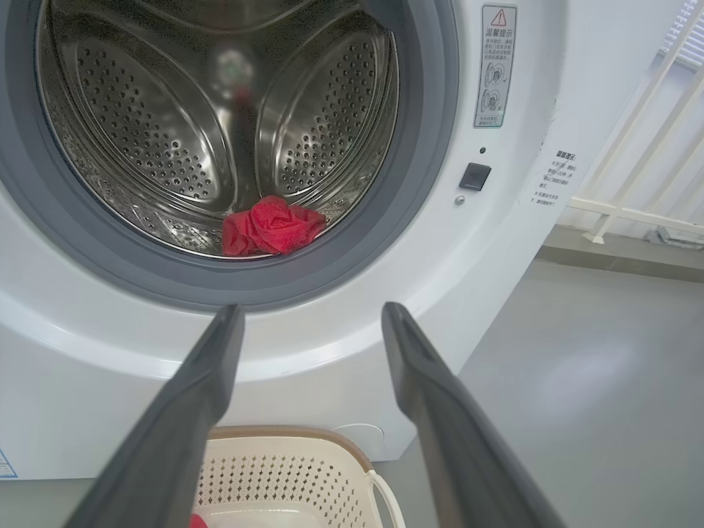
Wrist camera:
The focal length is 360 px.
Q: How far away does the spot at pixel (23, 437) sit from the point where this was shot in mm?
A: 320
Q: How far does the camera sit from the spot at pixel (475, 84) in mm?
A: 259
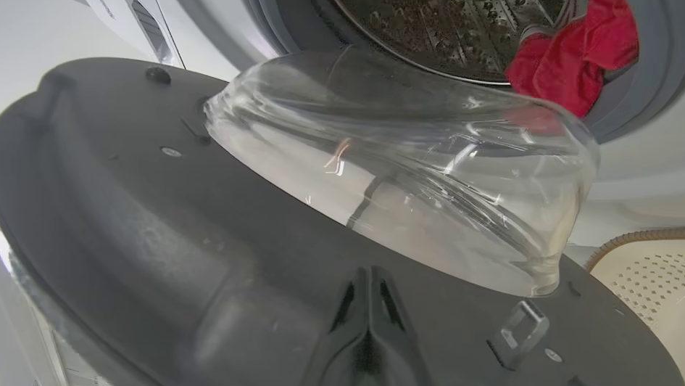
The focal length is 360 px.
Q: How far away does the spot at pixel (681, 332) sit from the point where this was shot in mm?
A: 395
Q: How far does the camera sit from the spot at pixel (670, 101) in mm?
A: 260
